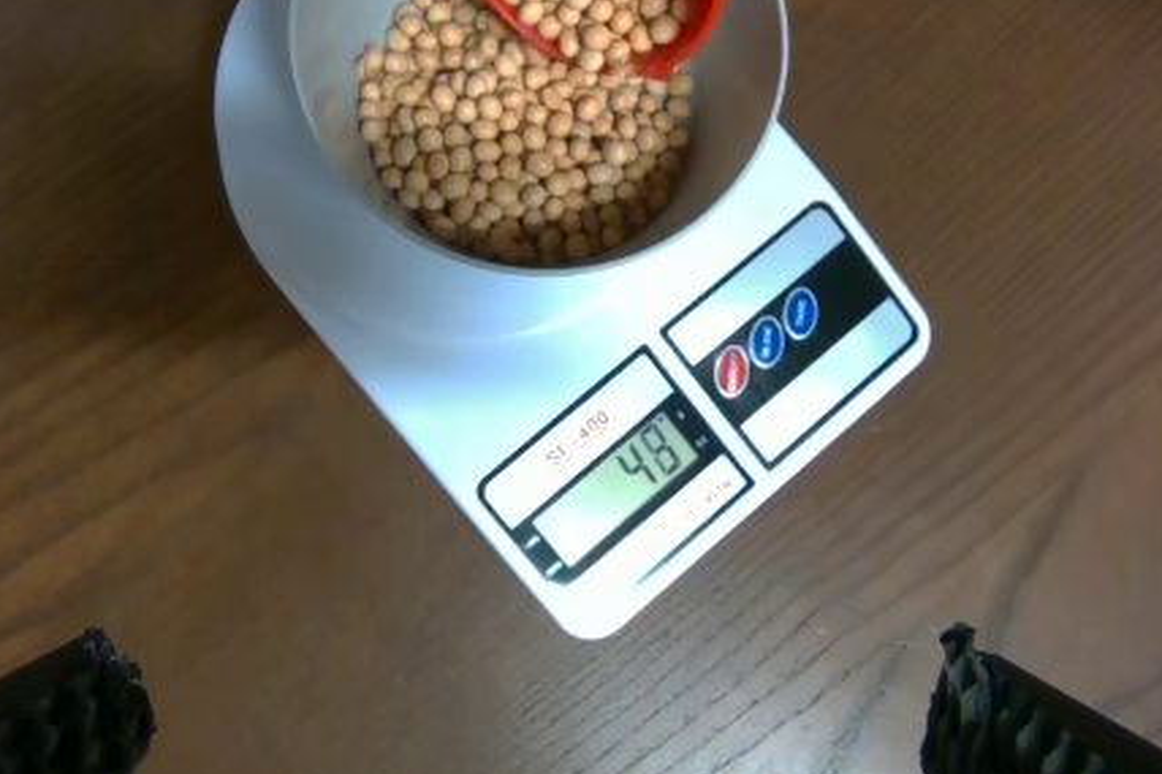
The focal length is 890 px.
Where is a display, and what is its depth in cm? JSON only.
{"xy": [655, 454], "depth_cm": 26.7}
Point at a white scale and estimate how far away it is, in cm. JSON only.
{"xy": [612, 400], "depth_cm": 26.5}
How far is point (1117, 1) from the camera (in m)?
0.314
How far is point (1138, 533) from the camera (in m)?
0.295
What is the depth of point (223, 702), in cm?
26.8
